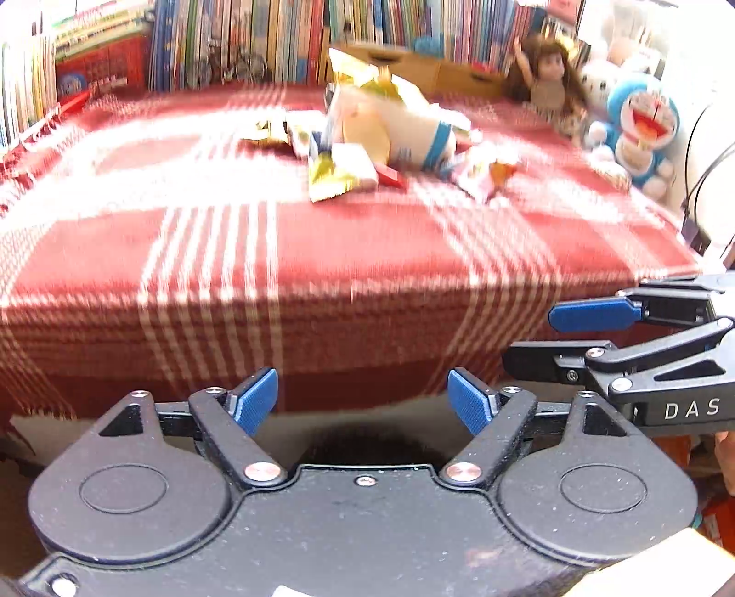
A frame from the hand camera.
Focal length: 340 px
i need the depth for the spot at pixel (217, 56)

531 mm

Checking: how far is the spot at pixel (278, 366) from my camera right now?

222 mm

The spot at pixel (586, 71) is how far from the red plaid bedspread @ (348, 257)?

824 mm

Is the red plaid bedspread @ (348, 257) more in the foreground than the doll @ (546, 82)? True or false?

True

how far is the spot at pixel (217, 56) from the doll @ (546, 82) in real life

713 mm

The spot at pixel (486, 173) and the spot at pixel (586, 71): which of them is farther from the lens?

The spot at pixel (586, 71)

